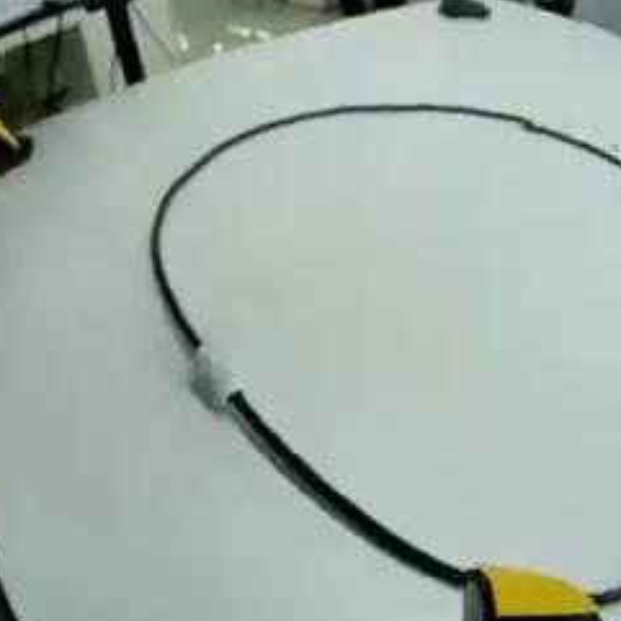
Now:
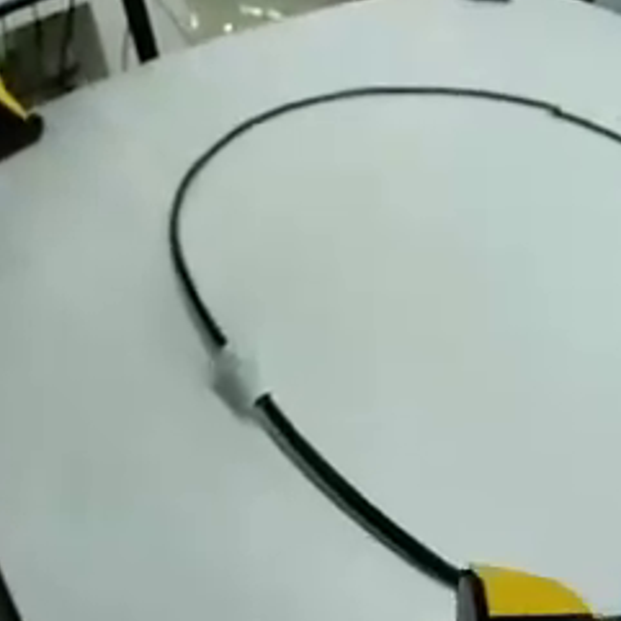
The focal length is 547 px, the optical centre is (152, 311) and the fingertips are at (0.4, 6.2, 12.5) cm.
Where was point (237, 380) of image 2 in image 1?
[211, 380]
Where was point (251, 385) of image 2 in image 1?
[223, 382]
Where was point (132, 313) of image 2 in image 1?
[116, 324]
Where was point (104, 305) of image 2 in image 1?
[88, 315]
